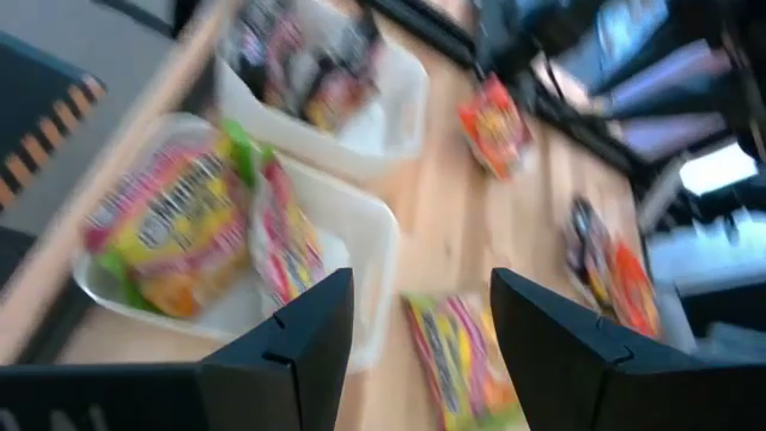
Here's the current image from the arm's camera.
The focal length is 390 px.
**What forward distance along the tool axis separates the fingertips from the green-yellow packet at (168,228) (centimeters)? Number only.**
12.2

**teleop check: sideways distance from claw to the green-yellow packet at (168,228) (centimeters)? Number only. Count right as positive.**
-14.4

**How far does the hand need to go straight ahead to be even with the white bin at (359,228) (centimeters)? Number only.**
24.7

**By how much, and which way, is the white bin at (359,228) off to the side of the gripper (centimeters)? Number only. Positive means right.**
-3.6

